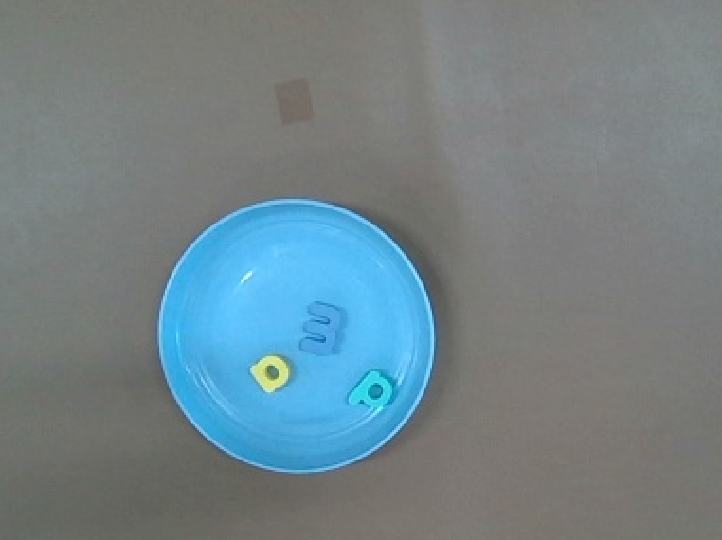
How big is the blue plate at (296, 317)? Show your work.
Actual size: about 19.7 cm
Edge pixels: (160, 336), (434, 336)
Apparent size = 434 - 160 = 274 px
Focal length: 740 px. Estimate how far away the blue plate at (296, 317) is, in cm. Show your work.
Depth = focal length * actual size / apparent size = 740 * 19.7 / 274 = 53.2 cm
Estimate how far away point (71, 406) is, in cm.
55.8
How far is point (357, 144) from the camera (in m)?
0.528
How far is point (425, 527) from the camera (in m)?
0.563
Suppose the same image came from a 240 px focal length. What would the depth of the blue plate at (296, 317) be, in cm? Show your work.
Depth = focal length * actual size / apparent size = 240 * 19.7 / 274 = 17.3 cm
